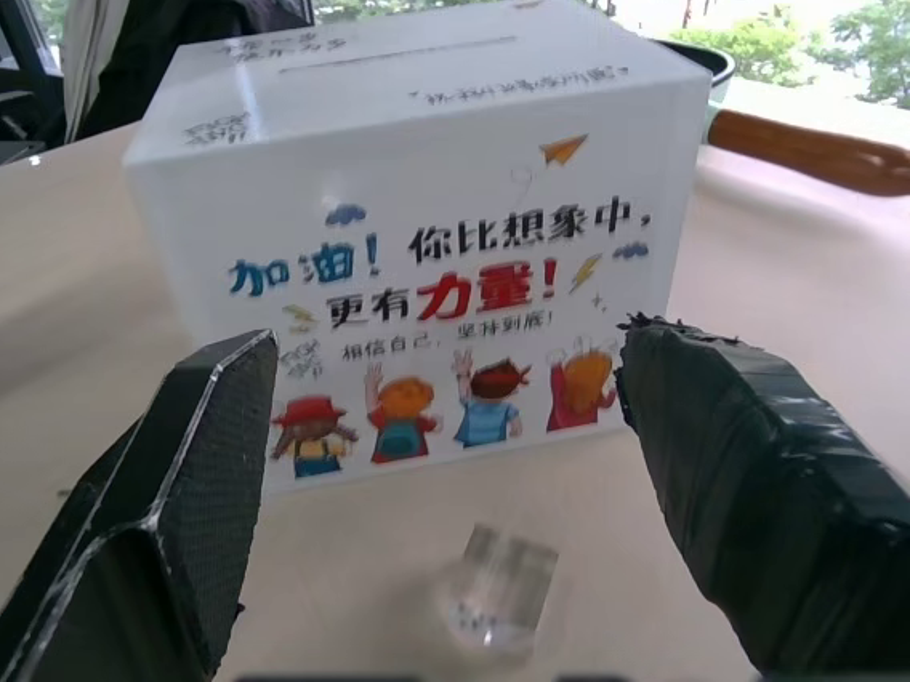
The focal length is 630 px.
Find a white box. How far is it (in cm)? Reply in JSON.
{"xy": [484, 157], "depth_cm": 18.1}
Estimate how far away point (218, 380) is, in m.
0.079
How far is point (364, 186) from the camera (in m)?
0.186
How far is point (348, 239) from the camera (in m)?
0.196
